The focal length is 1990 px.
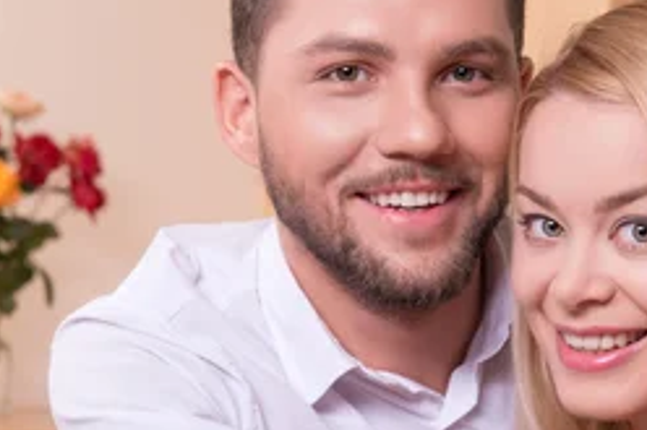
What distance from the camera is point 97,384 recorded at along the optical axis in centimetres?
160

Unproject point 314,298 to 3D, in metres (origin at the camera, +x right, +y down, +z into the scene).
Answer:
(-0.01, 0.07, 1.76)

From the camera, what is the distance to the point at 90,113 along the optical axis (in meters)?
4.08

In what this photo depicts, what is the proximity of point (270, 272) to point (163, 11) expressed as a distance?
2.42 meters

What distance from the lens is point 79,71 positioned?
13.4 ft

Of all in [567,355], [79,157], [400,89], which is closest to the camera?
[567,355]

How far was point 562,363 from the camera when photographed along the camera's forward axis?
1.42m

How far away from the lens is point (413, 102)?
165 cm

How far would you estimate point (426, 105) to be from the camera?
1652 millimetres

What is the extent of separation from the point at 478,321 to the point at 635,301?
1.44 ft

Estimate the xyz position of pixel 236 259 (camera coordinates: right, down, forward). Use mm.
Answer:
(-79, 40, 1816)

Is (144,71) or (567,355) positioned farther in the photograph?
(144,71)

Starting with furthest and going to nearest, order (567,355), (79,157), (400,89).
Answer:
(79,157), (400,89), (567,355)

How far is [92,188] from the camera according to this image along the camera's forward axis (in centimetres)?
366

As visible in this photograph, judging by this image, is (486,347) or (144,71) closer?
(486,347)

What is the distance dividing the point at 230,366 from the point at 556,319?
0.34m

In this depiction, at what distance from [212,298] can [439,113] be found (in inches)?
10.5

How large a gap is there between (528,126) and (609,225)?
0.12 m

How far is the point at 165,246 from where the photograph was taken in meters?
1.79

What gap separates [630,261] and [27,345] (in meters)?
2.80

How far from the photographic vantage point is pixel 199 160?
4.16 m

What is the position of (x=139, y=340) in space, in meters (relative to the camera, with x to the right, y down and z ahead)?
(-0.15, 0.10, 1.64)
